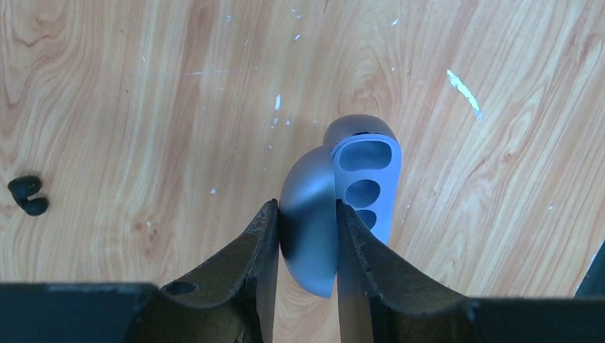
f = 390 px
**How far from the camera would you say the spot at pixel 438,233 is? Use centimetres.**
24.1 centimeters

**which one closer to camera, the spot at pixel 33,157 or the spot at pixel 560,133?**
The spot at pixel 560,133

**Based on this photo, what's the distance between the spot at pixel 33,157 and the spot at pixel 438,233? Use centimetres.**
26.4 centimeters

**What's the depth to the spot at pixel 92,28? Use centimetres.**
23.2 centimeters

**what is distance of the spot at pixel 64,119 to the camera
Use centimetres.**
24.9 centimeters

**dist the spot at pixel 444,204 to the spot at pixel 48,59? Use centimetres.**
25.5 centimeters

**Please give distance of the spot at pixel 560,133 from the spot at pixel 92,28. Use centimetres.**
27.7 centimeters

